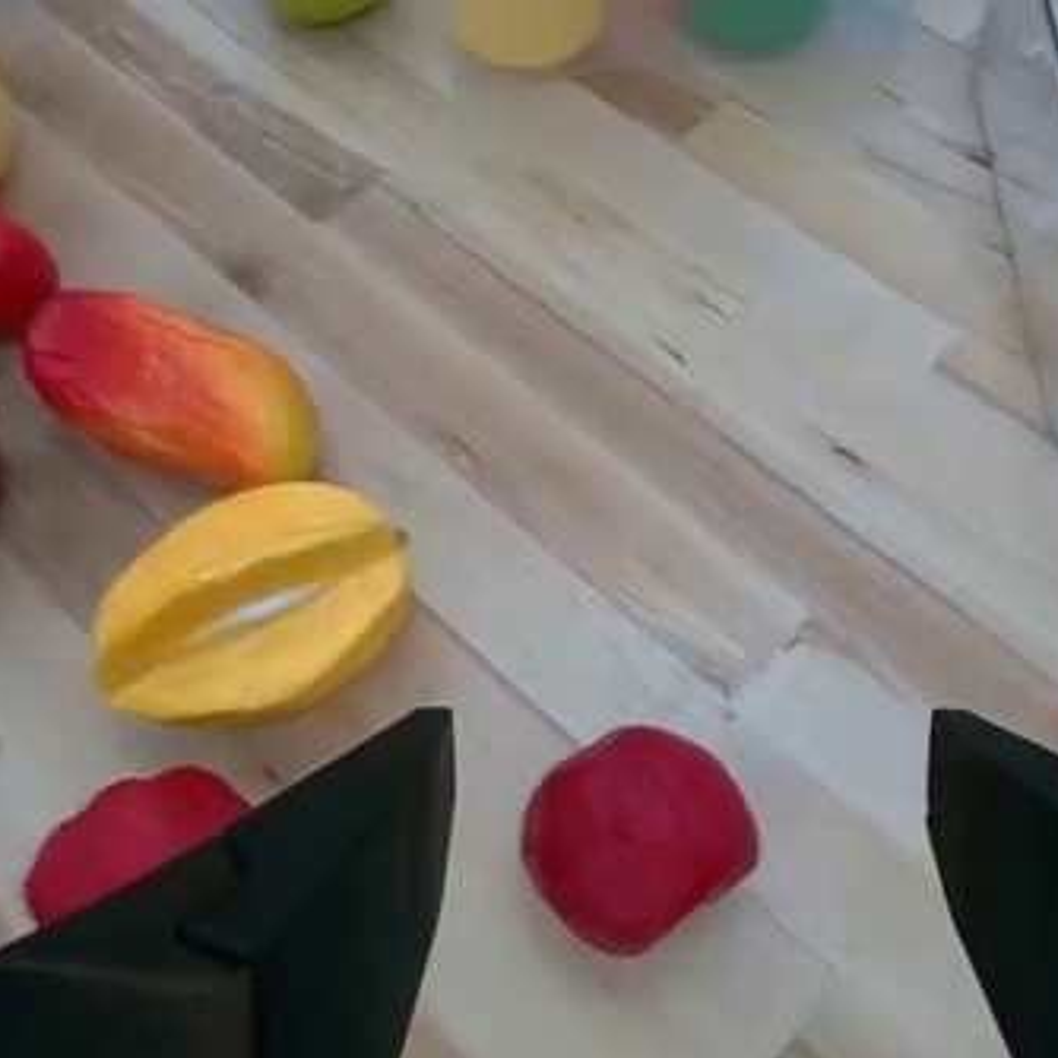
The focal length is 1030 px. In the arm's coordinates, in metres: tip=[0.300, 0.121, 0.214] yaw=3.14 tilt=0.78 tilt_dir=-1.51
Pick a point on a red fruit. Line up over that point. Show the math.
Red fruit: at (641, 831)
Where the gripper would land: (677, 919)
Error right in the picture ~ -0.009 m
Error up in the picture ~ 0.021 m
Picture right, in the arm's axes = (cos(yaw), sin(yaw)) = (cos(3.14), sin(3.14)) = (-1.000, 0.002)
Picture up, in the arm's axes = (-sin(yaw), cos(yaw)) = (-0.002, -1.000)
Move = error right * picture right + error up * picture up = -0.009 * (-1.000, 0.002) + 0.021 * (-0.002, -1.000) = (0.009, -0.021) m
Target = tip + move = (0.300, 0.121) + (0.009, -0.021) = (0.309, 0.100) m
Distance to move = sqrt(0.009**2 + (-0.021)**2) = 0.023 m
Lined up before the move (within 0.02 m)? 0.023 >= 0.02, so no
